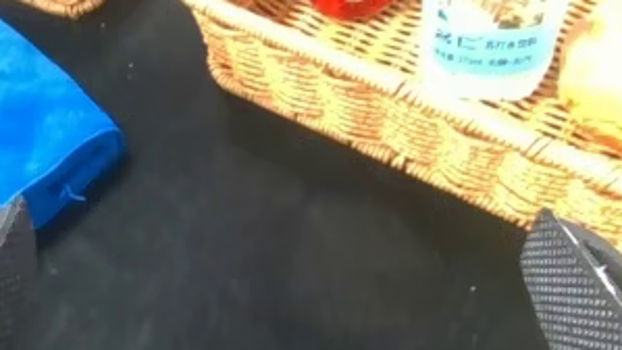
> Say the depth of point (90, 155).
roughly 34.7 cm
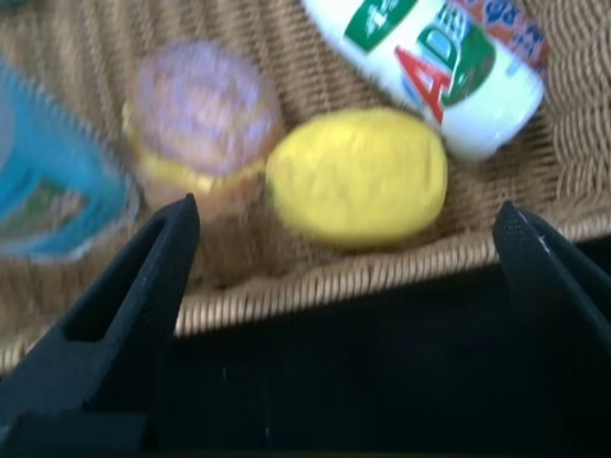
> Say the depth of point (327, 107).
roughly 23.3 cm
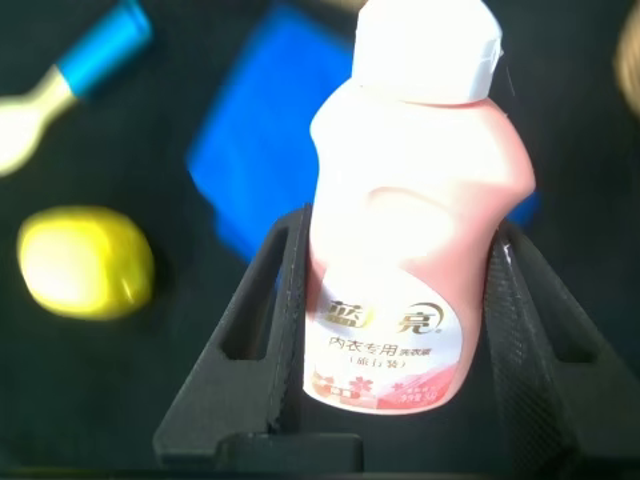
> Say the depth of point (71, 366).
roughly 34.9 cm
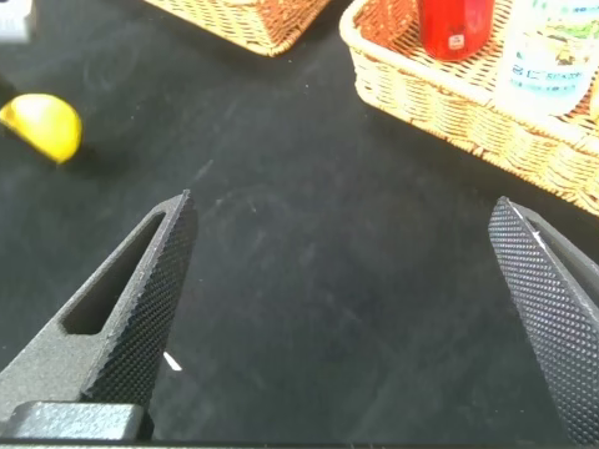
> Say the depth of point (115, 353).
roughly 7.8 cm
